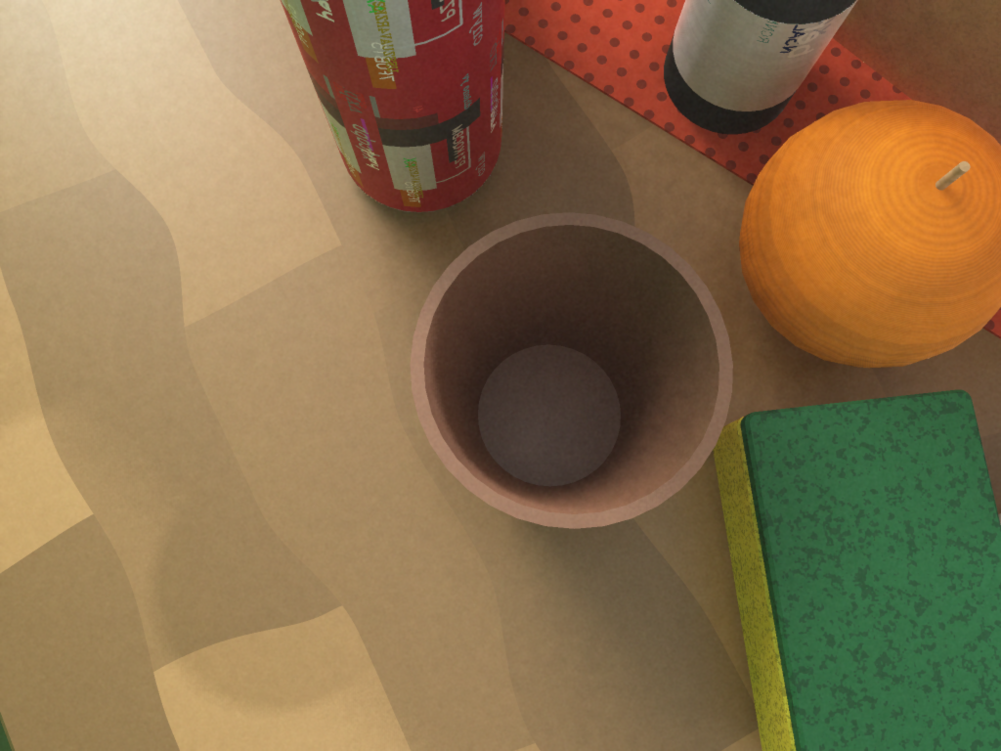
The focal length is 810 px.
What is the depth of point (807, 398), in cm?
25.6
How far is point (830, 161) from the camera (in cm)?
20.5
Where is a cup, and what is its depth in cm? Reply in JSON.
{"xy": [571, 370], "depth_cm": 25.3}
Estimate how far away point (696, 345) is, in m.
0.191
